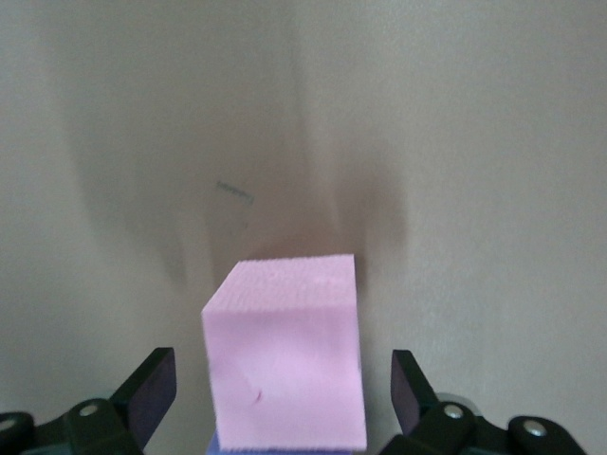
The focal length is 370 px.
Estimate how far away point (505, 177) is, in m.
0.168
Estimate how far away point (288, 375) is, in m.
0.126
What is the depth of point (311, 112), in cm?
16.9
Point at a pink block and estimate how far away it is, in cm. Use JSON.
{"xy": [281, 322], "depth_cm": 12.3}
